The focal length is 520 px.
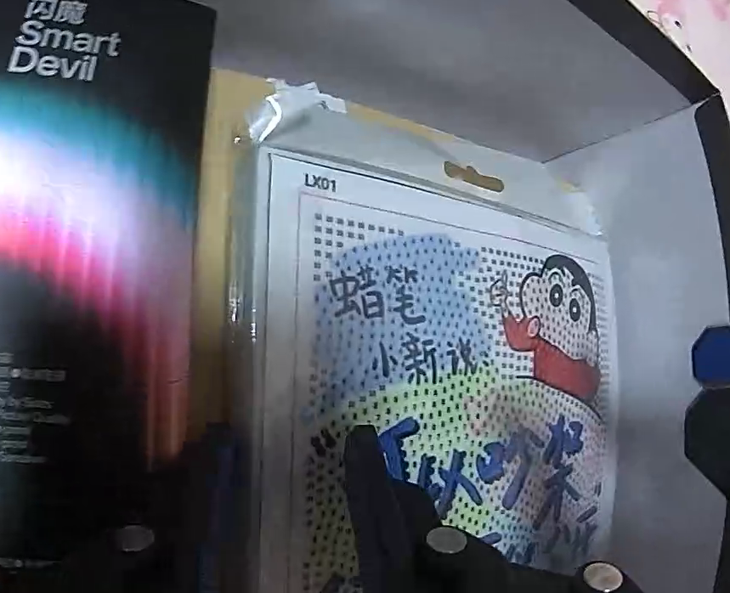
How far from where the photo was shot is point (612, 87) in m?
0.17

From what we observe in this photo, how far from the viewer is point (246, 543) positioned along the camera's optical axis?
0.11 m

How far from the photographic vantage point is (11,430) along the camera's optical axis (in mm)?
81

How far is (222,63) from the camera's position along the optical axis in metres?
0.14

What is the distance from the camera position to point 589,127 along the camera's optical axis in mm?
206

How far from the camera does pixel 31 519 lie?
8.1 centimetres

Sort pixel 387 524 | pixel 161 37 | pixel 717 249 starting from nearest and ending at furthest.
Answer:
pixel 387 524 < pixel 161 37 < pixel 717 249

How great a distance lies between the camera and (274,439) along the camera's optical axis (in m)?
0.12

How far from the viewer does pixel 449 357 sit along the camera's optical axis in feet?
0.49

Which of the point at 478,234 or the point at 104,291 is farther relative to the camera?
the point at 478,234

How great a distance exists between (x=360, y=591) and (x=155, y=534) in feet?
0.24

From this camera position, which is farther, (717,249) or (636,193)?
(636,193)

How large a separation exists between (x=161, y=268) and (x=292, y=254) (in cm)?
3.4

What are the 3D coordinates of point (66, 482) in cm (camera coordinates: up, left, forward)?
(-3.7, 5.8, 8.6)

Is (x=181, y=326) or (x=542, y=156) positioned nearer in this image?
(x=181, y=326)

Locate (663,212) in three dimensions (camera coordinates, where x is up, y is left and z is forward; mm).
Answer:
(37, -133, 202)

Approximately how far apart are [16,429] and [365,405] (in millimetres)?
85

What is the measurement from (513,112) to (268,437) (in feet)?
0.51

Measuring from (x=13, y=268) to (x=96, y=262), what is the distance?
0.058 ft

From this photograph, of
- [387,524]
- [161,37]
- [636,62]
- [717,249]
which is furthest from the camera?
[717,249]

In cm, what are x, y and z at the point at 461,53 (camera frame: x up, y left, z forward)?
(7.9, -3.4, 15.7)

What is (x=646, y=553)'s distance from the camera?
0.18 m

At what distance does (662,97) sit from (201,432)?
8.09 inches
